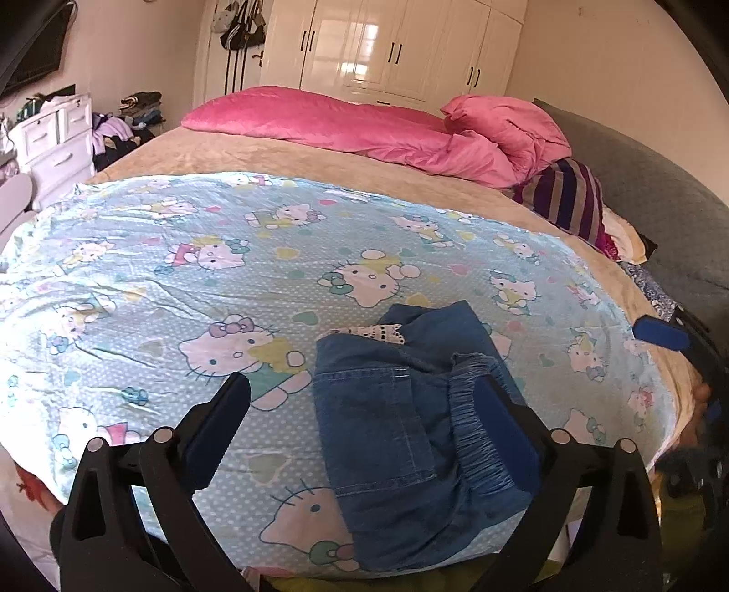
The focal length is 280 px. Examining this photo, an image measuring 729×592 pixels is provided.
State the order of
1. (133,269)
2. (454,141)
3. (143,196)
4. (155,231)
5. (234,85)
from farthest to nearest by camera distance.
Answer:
1. (234,85)
2. (454,141)
3. (143,196)
4. (155,231)
5. (133,269)

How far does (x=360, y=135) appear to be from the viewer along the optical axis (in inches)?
32.17

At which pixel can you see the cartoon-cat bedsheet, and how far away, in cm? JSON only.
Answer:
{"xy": [227, 273], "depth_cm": 31.9}

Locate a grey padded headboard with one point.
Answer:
[660,205]

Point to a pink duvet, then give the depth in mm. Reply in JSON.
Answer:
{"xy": [364, 132], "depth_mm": 818}

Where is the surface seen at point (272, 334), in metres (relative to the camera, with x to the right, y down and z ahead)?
(-0.089, 0.035, 0.269)

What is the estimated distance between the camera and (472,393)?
7.28 inches

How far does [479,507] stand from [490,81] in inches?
124.50

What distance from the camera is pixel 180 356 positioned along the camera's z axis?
22.2 centimetres

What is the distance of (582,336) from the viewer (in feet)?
1.166

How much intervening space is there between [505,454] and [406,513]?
9.8 centimetres

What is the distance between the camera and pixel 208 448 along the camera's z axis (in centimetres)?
7.1

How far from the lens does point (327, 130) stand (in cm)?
82.8

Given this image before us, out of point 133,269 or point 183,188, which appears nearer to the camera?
point 133,269

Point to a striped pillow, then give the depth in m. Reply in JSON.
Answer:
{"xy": [565, 200], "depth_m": 0.781}

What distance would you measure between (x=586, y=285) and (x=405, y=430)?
61.3cm

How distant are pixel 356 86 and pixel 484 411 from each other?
2791 mm

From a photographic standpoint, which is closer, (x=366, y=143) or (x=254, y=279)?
(x=254, y=279)

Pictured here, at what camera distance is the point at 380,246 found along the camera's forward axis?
1.386 feet

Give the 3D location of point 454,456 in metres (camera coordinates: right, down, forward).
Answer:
(0.063, 0.106, 0.160)

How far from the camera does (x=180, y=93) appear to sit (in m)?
1.889
